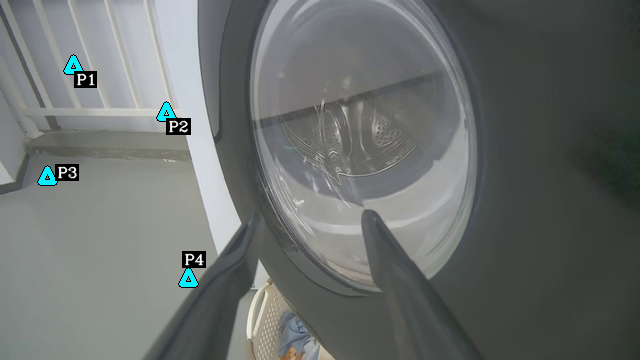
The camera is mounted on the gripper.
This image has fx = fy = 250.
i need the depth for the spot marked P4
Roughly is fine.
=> The camera is 65 cm from the spot marked P4.
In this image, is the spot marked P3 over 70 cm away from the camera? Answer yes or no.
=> yes
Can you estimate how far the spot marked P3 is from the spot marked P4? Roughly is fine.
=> Estimated: 103 cm.
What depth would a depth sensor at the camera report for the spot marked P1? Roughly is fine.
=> About 111 cm.
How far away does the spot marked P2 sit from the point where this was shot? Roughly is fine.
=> Somewhere near 120 cm.
